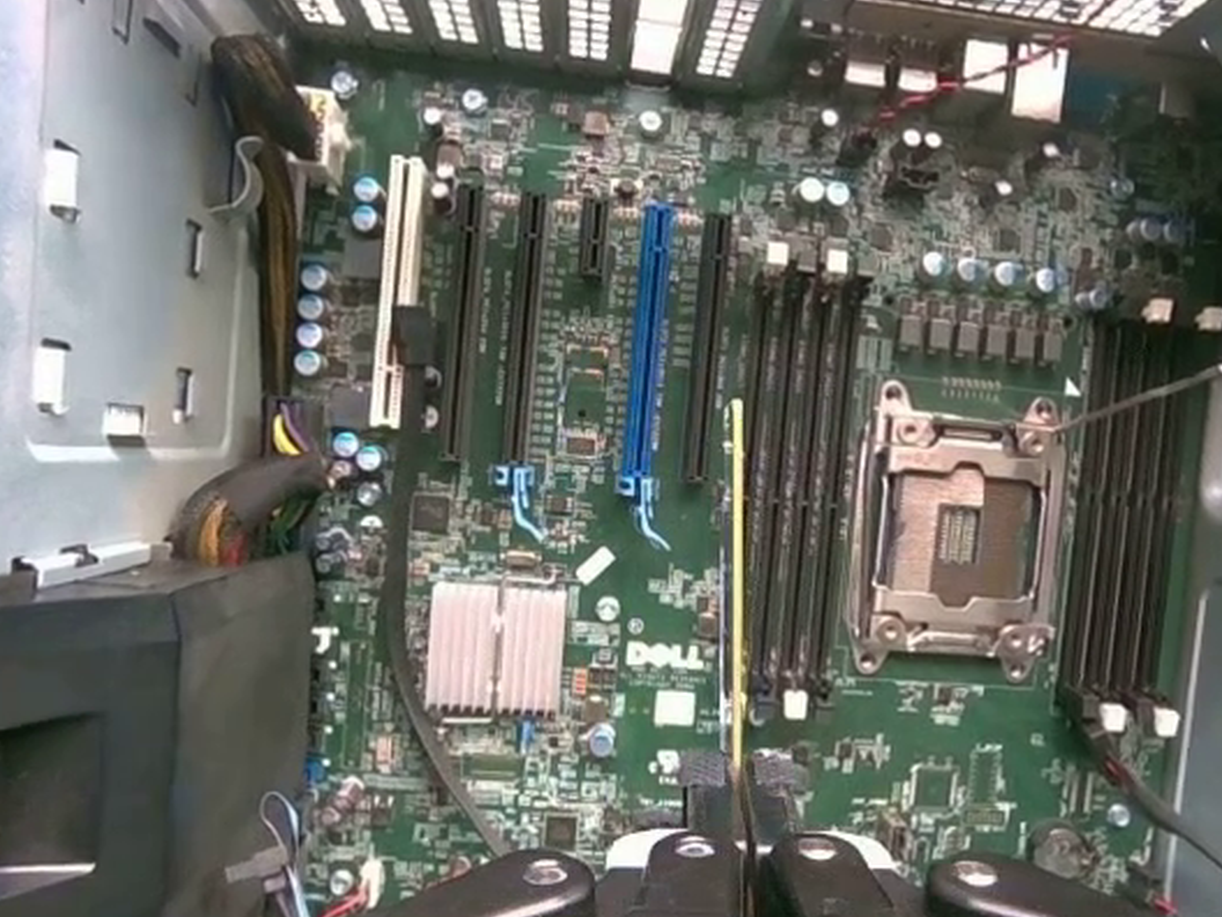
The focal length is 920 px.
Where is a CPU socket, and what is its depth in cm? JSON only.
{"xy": [957, 529], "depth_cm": 32.1}
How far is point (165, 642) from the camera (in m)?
0.184
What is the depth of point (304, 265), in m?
0.293
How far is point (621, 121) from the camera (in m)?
0.305
